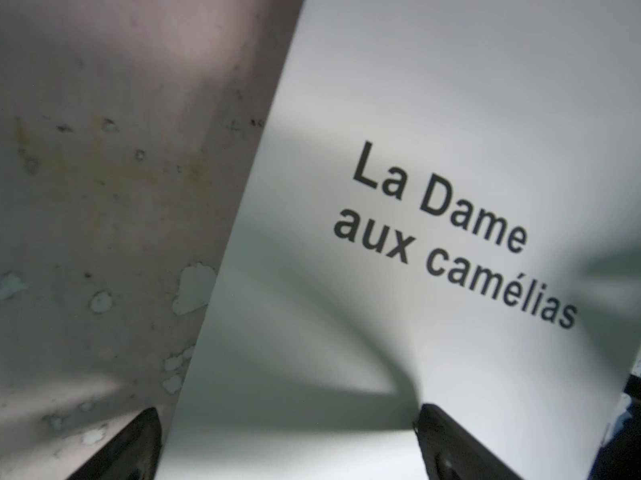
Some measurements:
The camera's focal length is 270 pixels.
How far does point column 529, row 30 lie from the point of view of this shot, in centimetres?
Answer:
9 cm
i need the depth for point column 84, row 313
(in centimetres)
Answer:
8 cm
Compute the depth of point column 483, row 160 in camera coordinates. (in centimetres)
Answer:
9 cm
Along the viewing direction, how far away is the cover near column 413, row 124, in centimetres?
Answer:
8 cm
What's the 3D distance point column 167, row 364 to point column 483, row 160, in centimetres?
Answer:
13 cm
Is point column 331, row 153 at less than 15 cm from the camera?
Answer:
yes
